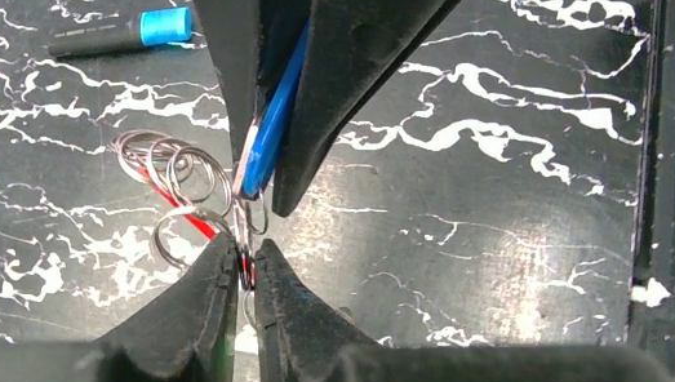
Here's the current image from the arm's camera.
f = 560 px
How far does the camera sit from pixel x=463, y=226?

328 millimetres

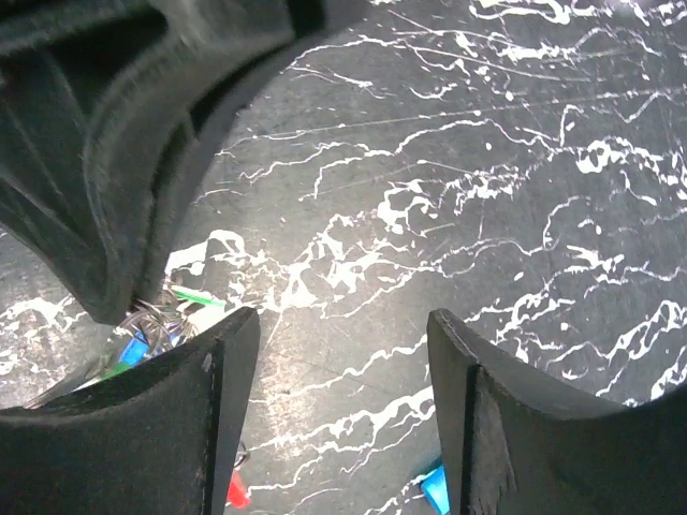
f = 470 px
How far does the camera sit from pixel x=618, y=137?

399 millimetres

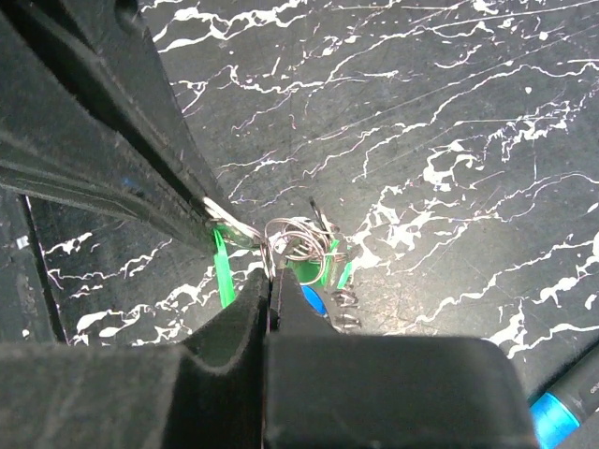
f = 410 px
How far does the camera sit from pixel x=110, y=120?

102 millimetres

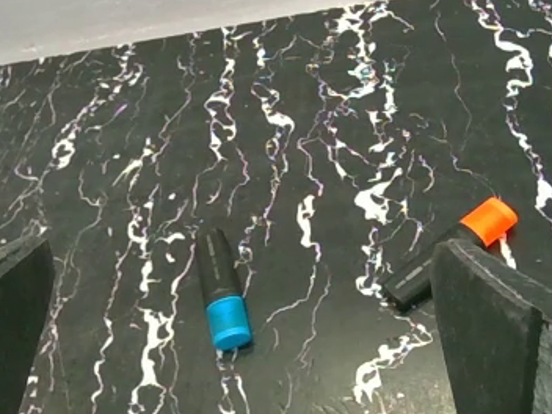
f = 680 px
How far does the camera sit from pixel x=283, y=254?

514 millimetres

